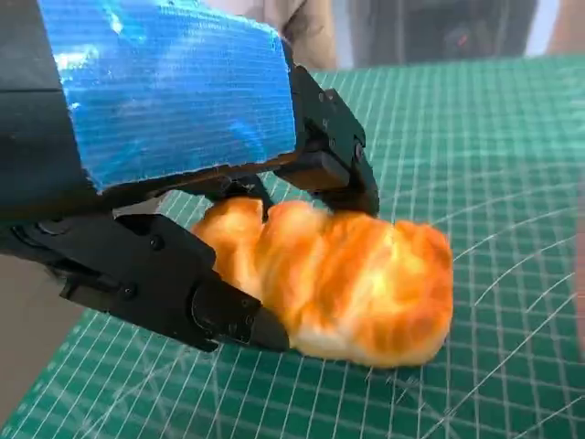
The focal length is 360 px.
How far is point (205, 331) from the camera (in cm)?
9.3
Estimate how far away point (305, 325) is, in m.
0.126
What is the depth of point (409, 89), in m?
0.280
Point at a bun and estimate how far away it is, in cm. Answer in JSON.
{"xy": [358, 285], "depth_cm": 12.4}
